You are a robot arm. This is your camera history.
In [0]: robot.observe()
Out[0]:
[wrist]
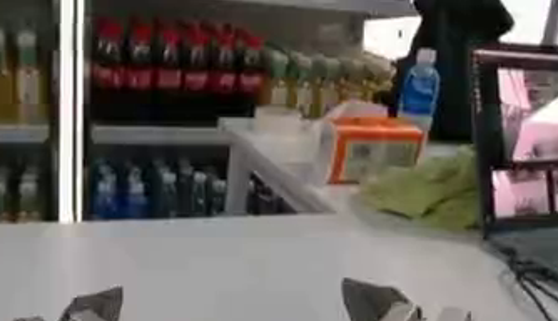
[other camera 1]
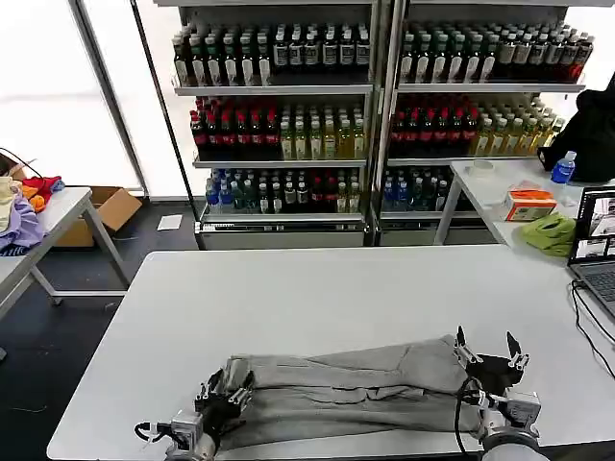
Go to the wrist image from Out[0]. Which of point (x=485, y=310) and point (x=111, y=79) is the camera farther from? Point (x=111, y=79).
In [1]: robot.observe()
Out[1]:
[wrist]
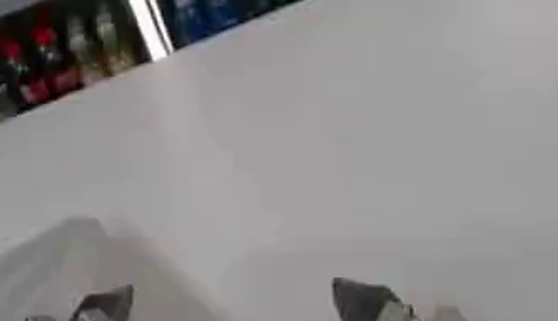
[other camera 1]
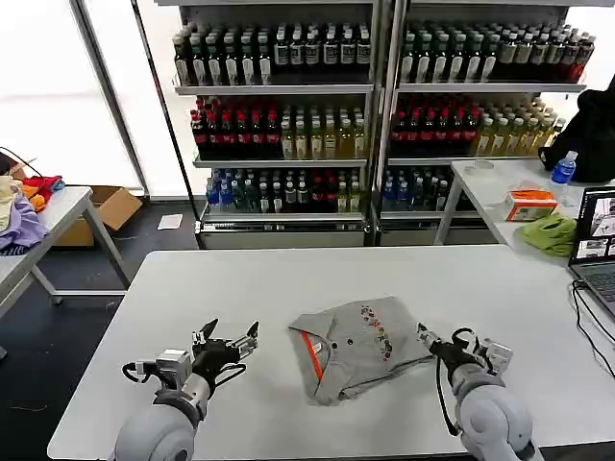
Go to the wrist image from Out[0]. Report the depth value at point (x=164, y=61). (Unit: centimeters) 134 centimeters.
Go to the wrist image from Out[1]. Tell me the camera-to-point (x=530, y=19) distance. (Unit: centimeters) 43 centimeters.
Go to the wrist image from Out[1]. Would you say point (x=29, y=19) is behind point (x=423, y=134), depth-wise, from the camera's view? Yes.
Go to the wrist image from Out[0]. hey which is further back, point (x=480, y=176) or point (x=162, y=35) Point (x=162, y=35).
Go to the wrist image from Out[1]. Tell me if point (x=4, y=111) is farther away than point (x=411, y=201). Yes.
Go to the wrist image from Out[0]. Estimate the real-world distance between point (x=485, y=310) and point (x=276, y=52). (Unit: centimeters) 105 centimeters.
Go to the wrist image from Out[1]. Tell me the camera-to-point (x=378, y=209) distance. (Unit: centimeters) 31 centimeters.
